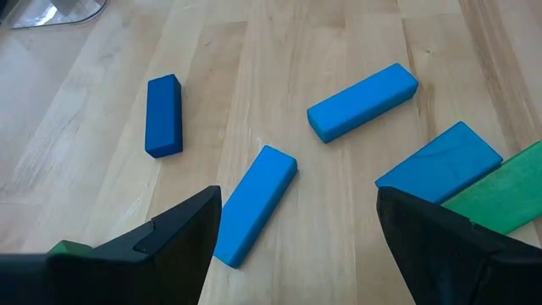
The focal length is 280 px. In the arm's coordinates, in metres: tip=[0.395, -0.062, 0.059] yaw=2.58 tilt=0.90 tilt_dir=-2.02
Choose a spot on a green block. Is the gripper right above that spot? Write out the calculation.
Green block: pixel (500, 202)
Where the gripper would land: (305, 242)
Gap right in the image ≈ 0.105 m
Gap up in the image ≈ 0.013 m
Image right, in the arm's axes = (cos(yaw), sin(yaw)) = (cos(2.58), sin(2.58)) = (-0.846, 0.533)
Image up, in the arm's axes = (-sin(yaw), cos(yaw)) = (-0.533, -0.846)
Move = gap right · image right + gap up · image up = 0.105 · (-0.846, 0.533) + 0.013 · (-0.533, -0.846) = (-0.096, 0.045) m
Target = tip + move = (0.395, -0.062) + (-0.096, 0.045) = (0.299, -0.017) m
Length of the move = √((-0.096)² + 0.045²) = 0.106 m
Lined up (within 0.02 m)? 0.106 ≥ 0.02, so no
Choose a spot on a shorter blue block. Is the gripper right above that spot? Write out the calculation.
Shorter blue block: pixel (456, 159)
Where the gripper would land: (305, 242)
Gap right in the image ≈ 0.088 m
Gap up in the image ≈ 0.037 m
Image right, in the arm's axes = (cos(yaw), sin(yaw)) = (cos(2.58), sin(2.58)) = (-0.846, 0.533)
Image up, in the arm's axes = (-sin(yaw), cos(yaw)) = (-0.533, -0.846)
Move = gap right · image right + gap up · image up = 0.088 · (-0.846, 0.533) + 0.037 · (-0.533, -0.846) = (-0.094, 0.016) m
Target = tip + move = (0.395, -0.062) + (-0.094, 0.016) = (0.301, -0.046) m
Length of the move = √((-0.094)² + 0.016²) = 0.095 m
Lined up (within 0.02 m)? 0.095 ≥ 0.02, so no
